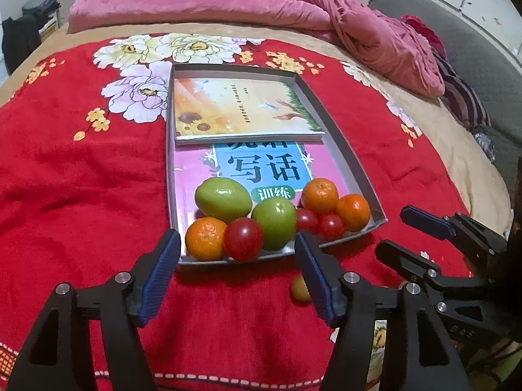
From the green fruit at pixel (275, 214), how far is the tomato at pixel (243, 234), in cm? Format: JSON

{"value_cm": 3.2}

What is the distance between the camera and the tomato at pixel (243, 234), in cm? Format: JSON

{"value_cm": 15.2}

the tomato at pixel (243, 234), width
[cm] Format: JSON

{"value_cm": 2.9}

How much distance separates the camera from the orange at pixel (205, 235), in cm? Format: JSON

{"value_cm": 16.3}

